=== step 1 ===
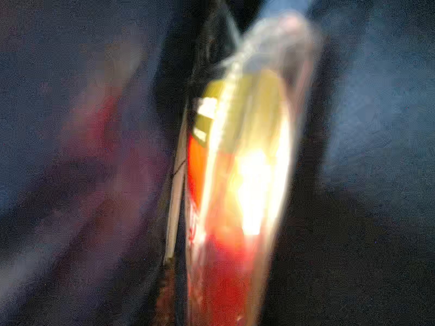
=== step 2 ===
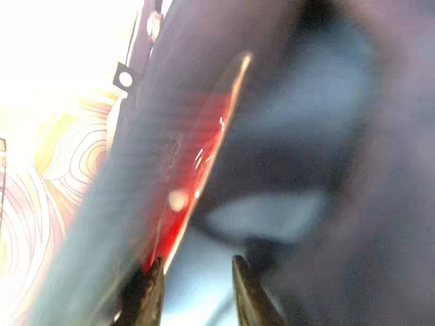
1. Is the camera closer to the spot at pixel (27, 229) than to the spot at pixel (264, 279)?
no
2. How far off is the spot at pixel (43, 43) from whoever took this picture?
45.2 centimetres
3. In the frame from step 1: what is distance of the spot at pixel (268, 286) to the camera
7.1 centimetres
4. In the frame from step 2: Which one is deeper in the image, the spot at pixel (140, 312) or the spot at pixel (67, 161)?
the spot at pixel (67, 161)
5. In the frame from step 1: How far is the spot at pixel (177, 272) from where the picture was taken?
8.7 centimetres
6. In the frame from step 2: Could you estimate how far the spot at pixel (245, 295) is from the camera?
7.8 centimetres
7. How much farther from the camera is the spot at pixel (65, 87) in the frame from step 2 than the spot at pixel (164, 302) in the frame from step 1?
52.4 centimetres
